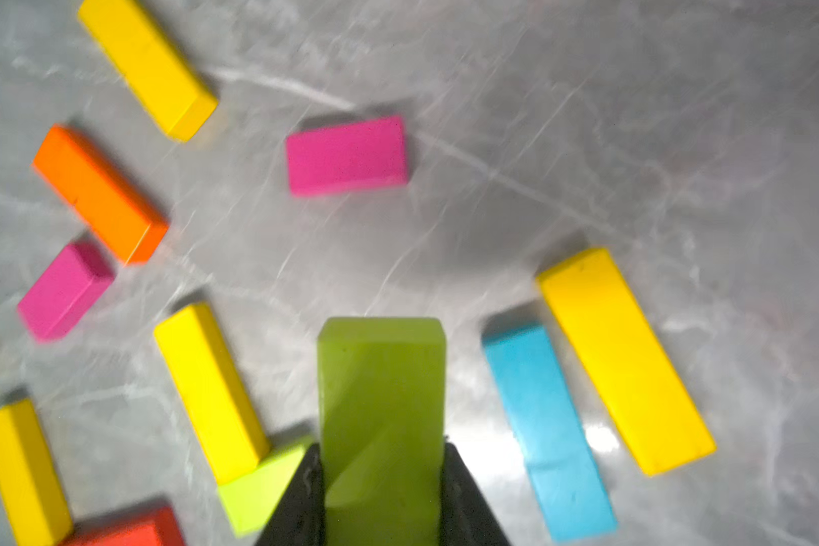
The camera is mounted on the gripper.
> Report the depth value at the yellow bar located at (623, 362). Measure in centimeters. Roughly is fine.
15cm
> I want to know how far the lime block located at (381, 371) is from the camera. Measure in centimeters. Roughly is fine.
8cm
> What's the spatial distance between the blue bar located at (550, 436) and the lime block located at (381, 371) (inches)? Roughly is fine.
5in
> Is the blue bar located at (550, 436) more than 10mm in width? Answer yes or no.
yes
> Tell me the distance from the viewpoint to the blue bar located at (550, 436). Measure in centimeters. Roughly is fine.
15cm
